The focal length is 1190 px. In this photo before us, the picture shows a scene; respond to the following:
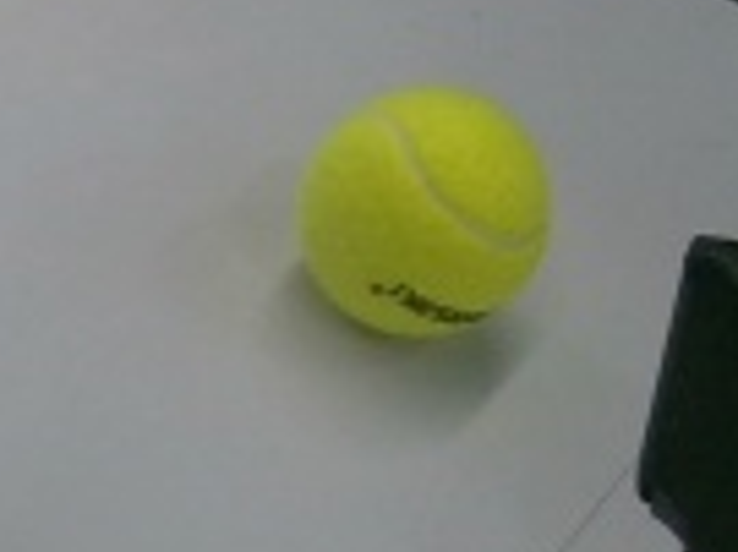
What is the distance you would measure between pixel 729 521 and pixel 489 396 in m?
0.242

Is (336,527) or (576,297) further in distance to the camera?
(576,297)

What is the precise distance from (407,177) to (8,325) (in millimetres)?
109

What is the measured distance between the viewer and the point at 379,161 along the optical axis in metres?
0.309

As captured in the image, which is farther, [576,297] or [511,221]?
[576,297]

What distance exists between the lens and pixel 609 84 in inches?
19.17

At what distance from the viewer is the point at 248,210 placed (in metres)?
0.370

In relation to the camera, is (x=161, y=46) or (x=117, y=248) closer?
(x=117, y=248)

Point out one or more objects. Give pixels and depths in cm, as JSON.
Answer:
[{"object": "tennis ball", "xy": [423, 210], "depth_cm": 30.5}]

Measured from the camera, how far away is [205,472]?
28.8 cm

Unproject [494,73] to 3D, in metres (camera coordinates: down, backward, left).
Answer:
(-0.074, -0.471, -0.043)

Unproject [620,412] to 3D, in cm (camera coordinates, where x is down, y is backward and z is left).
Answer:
(3.9, -35.1, -6.7)

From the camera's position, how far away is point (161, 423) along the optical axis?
0.294 meters

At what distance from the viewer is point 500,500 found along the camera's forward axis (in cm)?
31.1

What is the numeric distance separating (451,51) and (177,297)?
189mm

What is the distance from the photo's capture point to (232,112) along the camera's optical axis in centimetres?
40.8

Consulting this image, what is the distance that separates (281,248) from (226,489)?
9.6 centimetres

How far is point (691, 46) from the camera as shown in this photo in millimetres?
523
